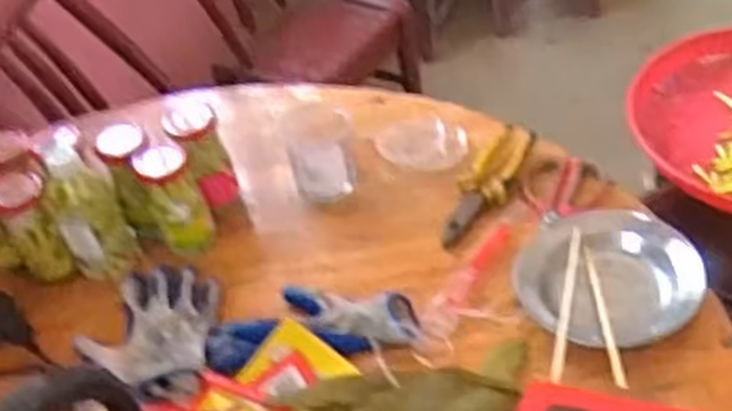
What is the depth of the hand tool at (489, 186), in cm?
112.0
